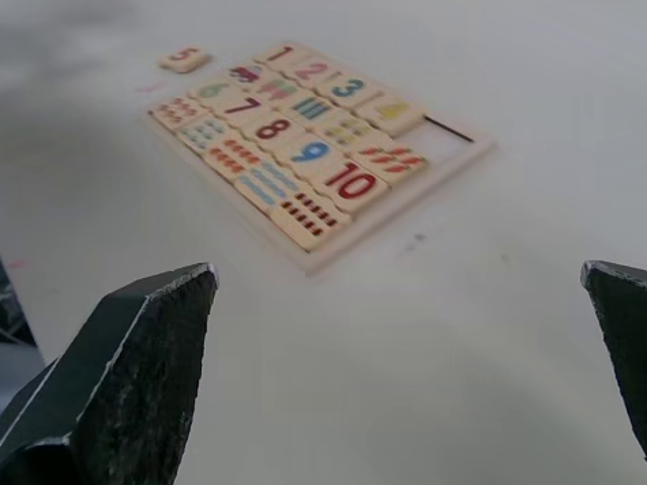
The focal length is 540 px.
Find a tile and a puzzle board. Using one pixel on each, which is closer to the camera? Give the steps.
Tile: at (308, 215), depth ≈ 26.4 cm
Puzzle board: at (316, 150), depth ≈ 29.9 cm
Depths: 26.4 < 29.9
Closer to the camera: tile
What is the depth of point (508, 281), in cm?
22.3
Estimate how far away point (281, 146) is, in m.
0.306
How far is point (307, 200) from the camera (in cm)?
27.1
